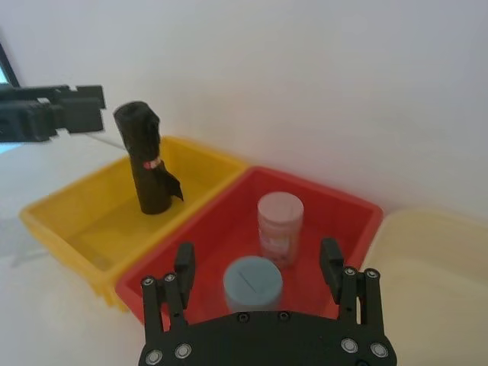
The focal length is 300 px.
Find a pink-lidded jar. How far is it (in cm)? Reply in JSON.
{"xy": [280, 209], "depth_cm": 32.5}
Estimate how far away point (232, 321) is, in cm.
11.0
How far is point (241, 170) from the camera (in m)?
0.415
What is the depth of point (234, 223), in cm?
40.3
